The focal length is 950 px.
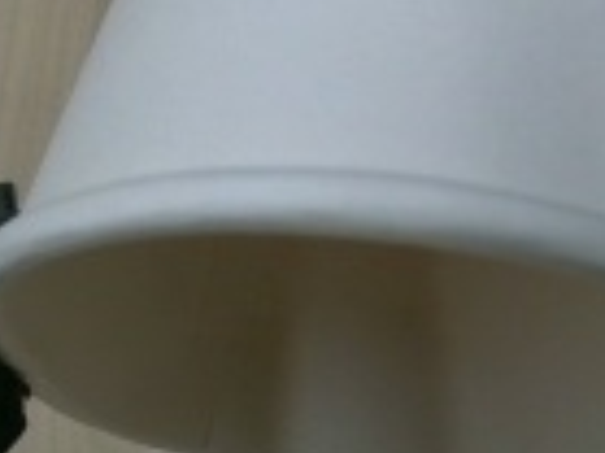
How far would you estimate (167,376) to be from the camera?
0.327ft

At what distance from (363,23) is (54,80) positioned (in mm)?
202

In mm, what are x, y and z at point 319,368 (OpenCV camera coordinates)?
(2, 16, 108)

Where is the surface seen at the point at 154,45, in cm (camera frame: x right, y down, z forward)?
(-1.0, -1.3, 6.6)

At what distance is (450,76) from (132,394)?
5.5cm

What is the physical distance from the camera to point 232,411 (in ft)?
0.342

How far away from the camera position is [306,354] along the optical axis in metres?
0.108

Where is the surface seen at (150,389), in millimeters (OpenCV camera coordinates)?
(-16, 17, 98)

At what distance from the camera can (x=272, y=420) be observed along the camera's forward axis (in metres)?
0.106

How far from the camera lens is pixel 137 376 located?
0.097 metres

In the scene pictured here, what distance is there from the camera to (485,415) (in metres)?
0.104

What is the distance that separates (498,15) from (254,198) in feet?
0.066

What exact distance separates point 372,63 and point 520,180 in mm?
12

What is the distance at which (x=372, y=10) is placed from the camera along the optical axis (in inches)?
2.34

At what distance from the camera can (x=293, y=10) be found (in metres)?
0.061

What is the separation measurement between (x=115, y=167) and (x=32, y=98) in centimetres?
19.7

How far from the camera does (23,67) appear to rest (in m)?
0.252
